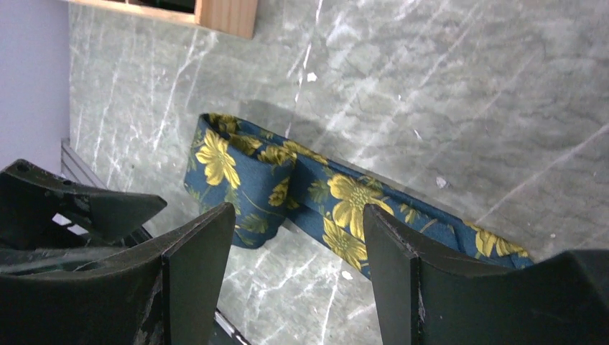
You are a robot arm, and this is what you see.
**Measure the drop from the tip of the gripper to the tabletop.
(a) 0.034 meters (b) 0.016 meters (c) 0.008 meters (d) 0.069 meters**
(d)

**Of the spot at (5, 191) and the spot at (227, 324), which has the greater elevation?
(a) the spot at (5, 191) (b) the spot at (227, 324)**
(a)

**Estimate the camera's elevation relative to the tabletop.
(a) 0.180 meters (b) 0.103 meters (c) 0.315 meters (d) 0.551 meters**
(a)

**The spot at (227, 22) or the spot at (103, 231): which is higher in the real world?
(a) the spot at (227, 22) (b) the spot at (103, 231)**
(b)

